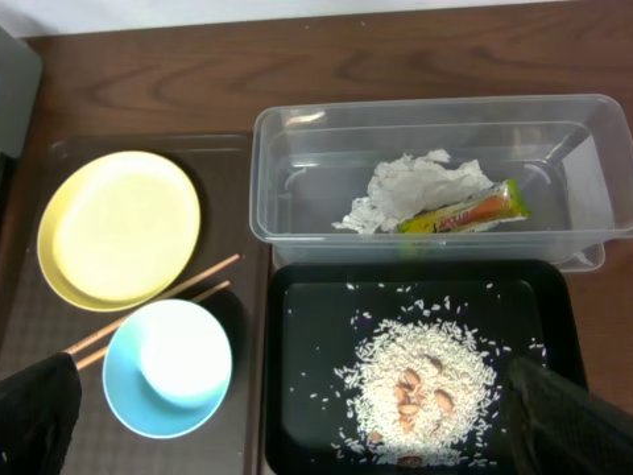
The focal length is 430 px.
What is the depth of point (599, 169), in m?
0.38
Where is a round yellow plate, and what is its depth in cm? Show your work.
Pixel: (120, 223)
Edge pixels: (42, 269), (196, 192)
Apparent size = sqrt((196 - 42)^2 + (269 - 192)^2) = 172 px
Actual size ≈ 18.7 cm
Depth = focal length * actual size / apparent size = 430 * 18.7 / 172 = 46.8 cm
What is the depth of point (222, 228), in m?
0.47
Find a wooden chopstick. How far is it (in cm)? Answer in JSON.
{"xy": [207, 292], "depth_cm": 45.0}
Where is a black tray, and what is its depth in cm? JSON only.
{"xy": [313, 338], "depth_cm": 42.3}
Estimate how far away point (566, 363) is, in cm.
36.9
